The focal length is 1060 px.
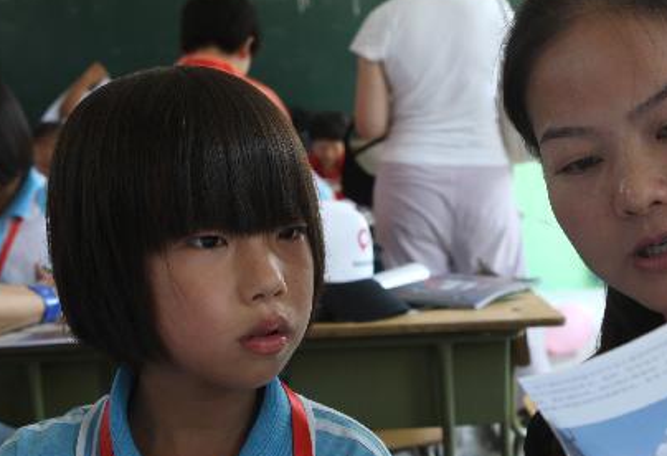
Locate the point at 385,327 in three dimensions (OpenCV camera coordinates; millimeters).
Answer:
(100, 192, 2022)

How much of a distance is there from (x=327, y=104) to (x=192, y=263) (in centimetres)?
600

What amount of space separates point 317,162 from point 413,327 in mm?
3743

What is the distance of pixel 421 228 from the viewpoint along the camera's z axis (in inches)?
125

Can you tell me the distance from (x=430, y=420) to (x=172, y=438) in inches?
46.7

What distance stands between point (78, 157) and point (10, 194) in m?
1.87

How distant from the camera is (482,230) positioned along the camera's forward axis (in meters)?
3.17

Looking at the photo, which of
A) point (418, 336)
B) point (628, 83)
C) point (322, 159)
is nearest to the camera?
point (628, 83)

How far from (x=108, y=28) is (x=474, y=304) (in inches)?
209

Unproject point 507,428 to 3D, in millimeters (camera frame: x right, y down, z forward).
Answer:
(358, 412, 2145)

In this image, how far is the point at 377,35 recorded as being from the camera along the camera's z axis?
3.20 m

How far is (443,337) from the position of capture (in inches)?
81.7

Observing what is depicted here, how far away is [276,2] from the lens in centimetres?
681

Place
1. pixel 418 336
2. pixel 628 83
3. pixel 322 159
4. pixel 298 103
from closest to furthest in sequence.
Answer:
pixel 628 83
pixel 418 336
pixel 322 159
pixel 298 103

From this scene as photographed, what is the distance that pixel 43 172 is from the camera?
3.83 m

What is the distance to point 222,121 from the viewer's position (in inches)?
38.8

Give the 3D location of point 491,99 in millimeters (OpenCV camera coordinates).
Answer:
(471, -380, 3155)

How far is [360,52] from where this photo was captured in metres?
3.20

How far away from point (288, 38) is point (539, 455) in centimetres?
606

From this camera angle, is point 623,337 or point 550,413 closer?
point 550,413

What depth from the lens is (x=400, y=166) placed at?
10.5ft

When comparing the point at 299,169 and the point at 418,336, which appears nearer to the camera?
the point at 299,169

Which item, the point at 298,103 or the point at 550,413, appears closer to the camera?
the point at 550,413
